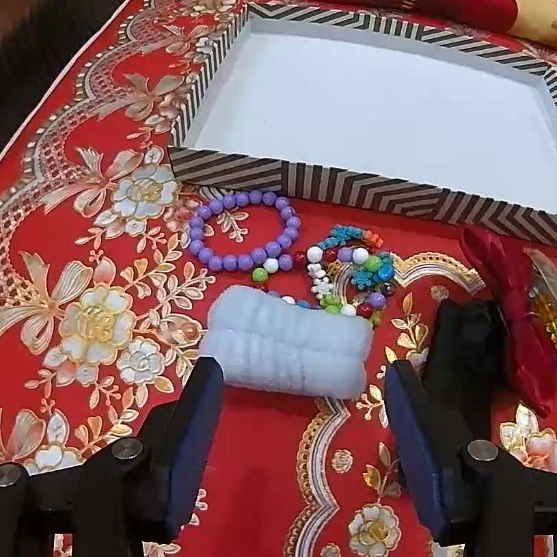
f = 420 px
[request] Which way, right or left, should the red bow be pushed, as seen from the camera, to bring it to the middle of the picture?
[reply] Left
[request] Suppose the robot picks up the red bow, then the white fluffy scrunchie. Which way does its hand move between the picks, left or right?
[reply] Left
